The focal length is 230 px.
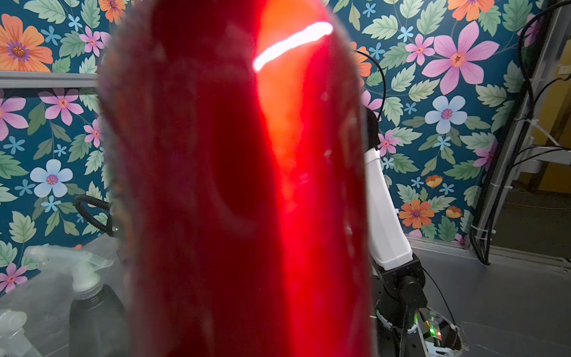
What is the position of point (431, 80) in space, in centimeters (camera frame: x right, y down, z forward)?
(37.4, -23.8, 62.6)

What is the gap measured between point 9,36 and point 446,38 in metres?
0.952

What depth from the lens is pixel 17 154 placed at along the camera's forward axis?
0.456m

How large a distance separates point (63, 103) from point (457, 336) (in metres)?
0.979

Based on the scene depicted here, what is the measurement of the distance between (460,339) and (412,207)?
0.350m

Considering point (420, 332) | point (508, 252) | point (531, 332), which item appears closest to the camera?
point (420, 332)

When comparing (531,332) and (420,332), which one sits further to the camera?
(531,332)

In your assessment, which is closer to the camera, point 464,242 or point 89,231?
point 89,231

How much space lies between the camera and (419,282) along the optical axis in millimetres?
381

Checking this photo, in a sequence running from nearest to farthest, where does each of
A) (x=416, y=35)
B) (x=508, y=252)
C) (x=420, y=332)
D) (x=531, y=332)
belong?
1. (x=420, y=332)
2. (x=531, y=332)
3. (x=416, y=35)
4. (x=508, y=252)

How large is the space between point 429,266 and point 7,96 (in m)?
1.044

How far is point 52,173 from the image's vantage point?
0.526 metres

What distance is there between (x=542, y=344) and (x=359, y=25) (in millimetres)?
737

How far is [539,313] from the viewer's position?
1.813 ft

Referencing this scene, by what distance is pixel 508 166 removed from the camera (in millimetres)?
631

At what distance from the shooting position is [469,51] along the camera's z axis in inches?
23.18

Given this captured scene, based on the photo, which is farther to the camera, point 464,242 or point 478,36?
point 464,242

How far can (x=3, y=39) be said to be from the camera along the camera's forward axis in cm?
40.1

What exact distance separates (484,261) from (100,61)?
115.9 centimetres

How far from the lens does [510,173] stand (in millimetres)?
635

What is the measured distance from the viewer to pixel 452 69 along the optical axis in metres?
0.609

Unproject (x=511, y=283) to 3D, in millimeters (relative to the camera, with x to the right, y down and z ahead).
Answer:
(555, 242, 629)

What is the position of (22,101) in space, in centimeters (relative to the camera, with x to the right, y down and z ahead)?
(-56.3, -15.4, 44.7)
